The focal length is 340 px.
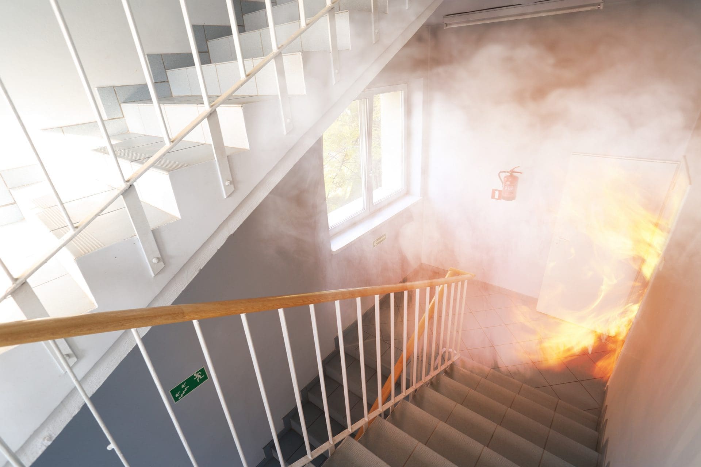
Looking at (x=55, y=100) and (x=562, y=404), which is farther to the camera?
(x=562, y=404)

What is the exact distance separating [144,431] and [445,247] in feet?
12.4

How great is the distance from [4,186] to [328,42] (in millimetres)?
1783

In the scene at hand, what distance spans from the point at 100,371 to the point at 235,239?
132 cm

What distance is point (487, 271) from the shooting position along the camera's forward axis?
4.48 meters

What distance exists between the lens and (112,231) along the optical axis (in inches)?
46.8

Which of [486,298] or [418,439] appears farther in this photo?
[486,298]

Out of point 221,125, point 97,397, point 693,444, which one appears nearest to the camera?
point 693,444

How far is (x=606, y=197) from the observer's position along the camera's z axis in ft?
10.9

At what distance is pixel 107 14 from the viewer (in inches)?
82.1

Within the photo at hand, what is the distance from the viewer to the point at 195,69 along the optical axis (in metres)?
2.23

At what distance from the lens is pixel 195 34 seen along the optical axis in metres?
2.64

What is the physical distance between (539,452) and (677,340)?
36.2 inches

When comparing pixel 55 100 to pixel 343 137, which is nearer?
pixel 55 100

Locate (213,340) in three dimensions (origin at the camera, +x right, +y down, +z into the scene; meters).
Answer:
(-0.96, 0.75, 2.39)

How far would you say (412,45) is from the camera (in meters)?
3.64

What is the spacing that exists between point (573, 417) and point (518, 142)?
8.58 ft

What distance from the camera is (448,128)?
13.4 ft

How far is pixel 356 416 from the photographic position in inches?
122

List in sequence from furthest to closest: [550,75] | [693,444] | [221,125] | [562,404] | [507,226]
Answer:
[507,226] > [550,75] > [562,404] > [221,125] > [693,444]

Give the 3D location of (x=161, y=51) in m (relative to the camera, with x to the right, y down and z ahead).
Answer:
(-1.33, -1.29, 2.42)

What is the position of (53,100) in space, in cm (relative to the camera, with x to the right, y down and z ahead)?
(-165, -74, 191)

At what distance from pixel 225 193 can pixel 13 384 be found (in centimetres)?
81
